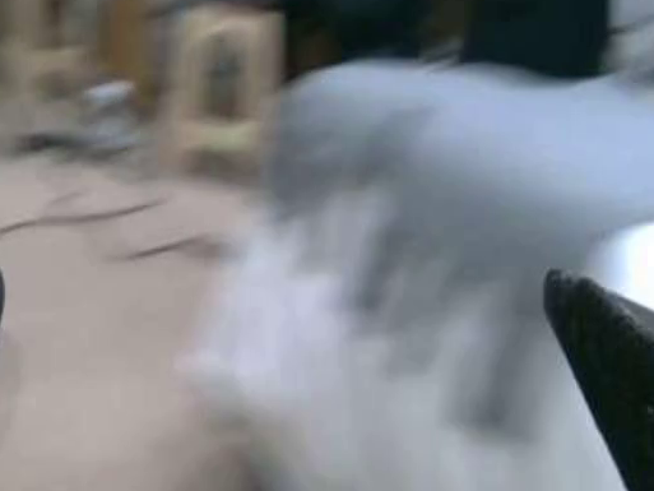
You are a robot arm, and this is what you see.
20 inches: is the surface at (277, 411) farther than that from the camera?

yes

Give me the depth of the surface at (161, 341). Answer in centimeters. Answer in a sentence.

From where the picture was taken, the surface at (161, 341) is about 124.1 centimeters away.

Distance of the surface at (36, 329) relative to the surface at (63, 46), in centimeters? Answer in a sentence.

The real-world distance between the surface at (63, 46) and the surface at (36, 329) is approximately 144.6 centimeters.

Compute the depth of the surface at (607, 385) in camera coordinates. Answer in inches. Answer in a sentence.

The surface at (607, 385) has a depth from the camera of 4.3 inches.

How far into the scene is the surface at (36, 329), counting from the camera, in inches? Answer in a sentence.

Along the camera's viewing axis, the surface at (36, 329) is 45.5 inches out.

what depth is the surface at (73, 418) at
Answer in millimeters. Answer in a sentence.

The z-distance from the camera to the surface at (73, 418) is 987 millimeters.

